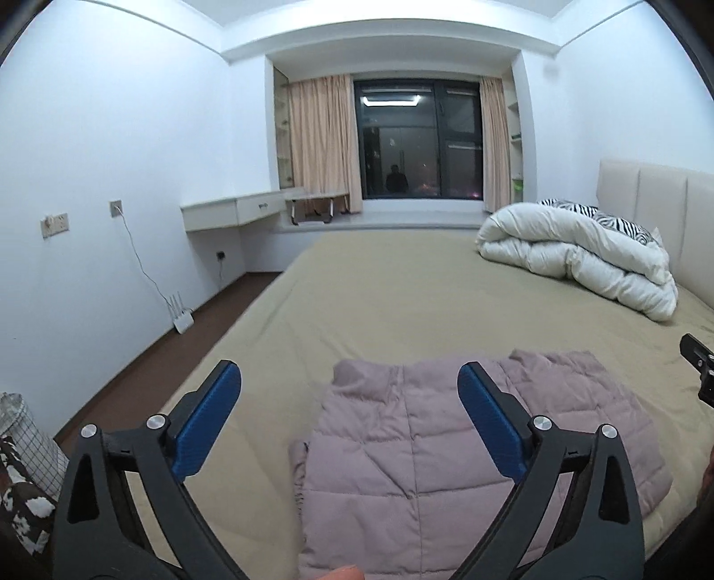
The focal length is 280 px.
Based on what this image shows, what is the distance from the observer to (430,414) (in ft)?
1.023

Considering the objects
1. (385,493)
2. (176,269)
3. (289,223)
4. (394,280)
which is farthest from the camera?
(289,223)

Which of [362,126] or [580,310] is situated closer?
[580,310]

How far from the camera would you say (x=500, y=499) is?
186mm

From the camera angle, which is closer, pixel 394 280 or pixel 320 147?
pixel 394 280

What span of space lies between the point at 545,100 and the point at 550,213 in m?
1.979

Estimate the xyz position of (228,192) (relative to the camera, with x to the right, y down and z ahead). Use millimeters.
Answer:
(-1085, -867, 2020)

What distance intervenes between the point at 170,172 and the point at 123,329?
1065 millimetres

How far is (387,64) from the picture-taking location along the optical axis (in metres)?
2.045

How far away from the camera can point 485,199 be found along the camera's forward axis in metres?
2.602

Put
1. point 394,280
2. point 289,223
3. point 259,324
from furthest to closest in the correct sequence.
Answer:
1. point 289,223
2. point 394,280
3. point 259,324

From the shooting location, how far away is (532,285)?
765 mm

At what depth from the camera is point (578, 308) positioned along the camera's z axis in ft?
1.920

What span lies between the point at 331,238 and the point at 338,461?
1321 mm

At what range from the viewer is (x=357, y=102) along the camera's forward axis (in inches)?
98.28

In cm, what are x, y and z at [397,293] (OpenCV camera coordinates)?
(11.5, -0.4, 76.1)

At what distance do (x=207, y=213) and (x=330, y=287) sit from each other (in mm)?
1250

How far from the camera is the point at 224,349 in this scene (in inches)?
20.14

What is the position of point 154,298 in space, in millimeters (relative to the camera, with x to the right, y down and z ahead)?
(-1296, 22, 1402)

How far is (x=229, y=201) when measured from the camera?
1.494 m

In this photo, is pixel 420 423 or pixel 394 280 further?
pixel 394 280

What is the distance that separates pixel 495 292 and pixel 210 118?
2328mm

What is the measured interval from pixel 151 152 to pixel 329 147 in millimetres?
1808
